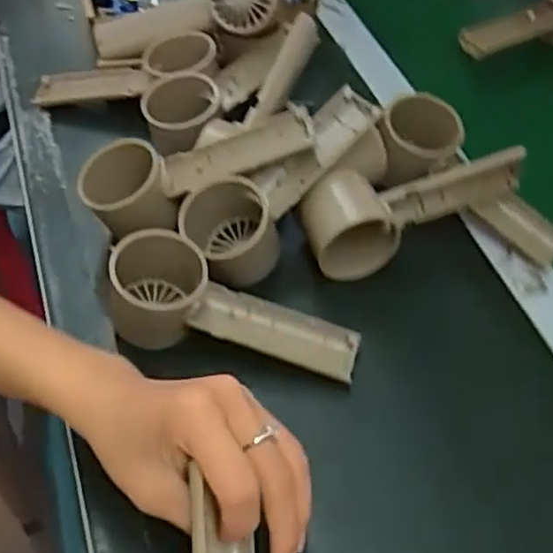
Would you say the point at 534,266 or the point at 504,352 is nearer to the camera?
the point at 504,352

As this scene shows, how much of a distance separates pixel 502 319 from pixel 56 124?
38.6 centimetres

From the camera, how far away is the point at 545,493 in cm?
42.0

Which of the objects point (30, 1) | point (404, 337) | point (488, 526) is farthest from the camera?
point (30, 1)

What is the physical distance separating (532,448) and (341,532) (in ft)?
0.423

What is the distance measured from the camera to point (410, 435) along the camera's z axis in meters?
0.448

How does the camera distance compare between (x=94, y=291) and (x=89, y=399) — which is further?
(x=94, y=291)

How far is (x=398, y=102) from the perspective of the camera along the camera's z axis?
52.6 centimetres

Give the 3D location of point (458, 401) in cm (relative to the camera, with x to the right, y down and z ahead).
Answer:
(11.6, 8.0, 44.9)

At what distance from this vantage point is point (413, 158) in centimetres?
49.7

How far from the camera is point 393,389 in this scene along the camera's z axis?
456 mm

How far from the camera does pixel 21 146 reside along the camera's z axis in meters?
0.556

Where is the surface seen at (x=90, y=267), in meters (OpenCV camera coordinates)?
(-0.129, -0.006, 0.485)

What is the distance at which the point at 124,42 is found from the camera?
58.1 cm

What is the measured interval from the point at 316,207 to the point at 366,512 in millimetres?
200

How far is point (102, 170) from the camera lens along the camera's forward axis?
469mm

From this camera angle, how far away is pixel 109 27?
1.933ft

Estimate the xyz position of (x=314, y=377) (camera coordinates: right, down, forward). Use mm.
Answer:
(23, 62, 427)

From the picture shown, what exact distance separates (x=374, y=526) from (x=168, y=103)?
34.8cm

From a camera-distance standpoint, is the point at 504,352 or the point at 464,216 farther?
the point at 464,216

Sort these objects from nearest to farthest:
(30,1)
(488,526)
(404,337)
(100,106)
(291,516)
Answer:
1. (291,516)
2. (488,526)
3. (404,337)
4. (100,106)
5. (30,1)

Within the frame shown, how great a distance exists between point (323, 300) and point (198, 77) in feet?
0.651
